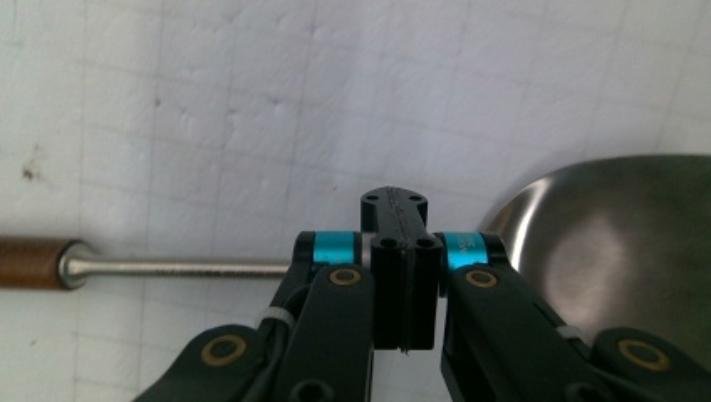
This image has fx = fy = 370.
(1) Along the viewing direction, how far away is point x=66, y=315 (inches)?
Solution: 5.3
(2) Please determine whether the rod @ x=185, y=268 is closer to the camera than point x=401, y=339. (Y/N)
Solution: N.
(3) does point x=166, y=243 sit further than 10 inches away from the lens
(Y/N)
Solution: N.
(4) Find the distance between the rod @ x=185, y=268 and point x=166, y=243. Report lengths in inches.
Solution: 0.4
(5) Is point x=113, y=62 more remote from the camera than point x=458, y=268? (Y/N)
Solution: Y.
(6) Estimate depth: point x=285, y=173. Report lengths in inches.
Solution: 4.9
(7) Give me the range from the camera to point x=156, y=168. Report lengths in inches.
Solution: 4.9
